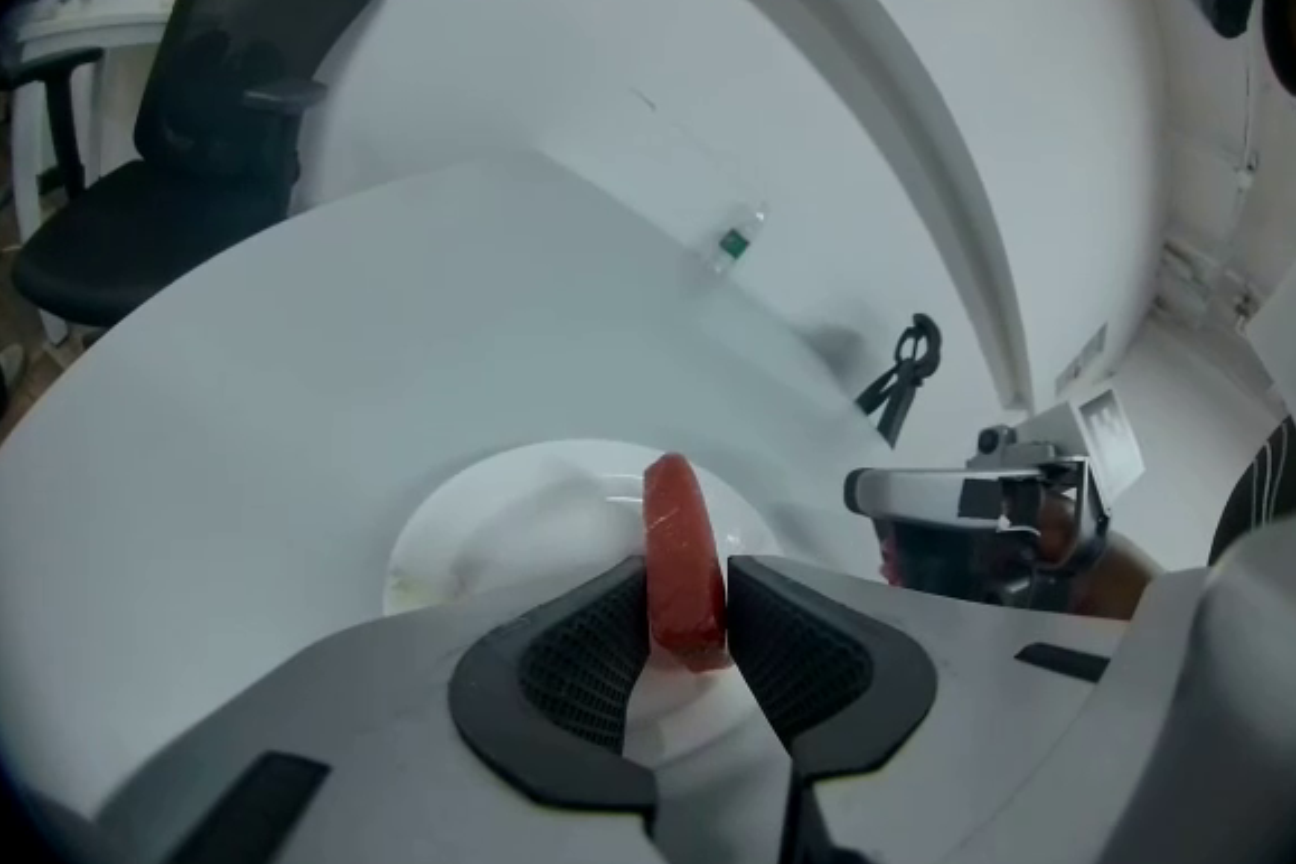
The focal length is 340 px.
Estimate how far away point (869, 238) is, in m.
0.887
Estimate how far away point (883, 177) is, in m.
0.768
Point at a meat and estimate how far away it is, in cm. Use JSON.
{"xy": [686, 576], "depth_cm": 9.5}
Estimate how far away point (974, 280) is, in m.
1.029
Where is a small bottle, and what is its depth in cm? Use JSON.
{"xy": [746, 222], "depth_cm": 81.4}
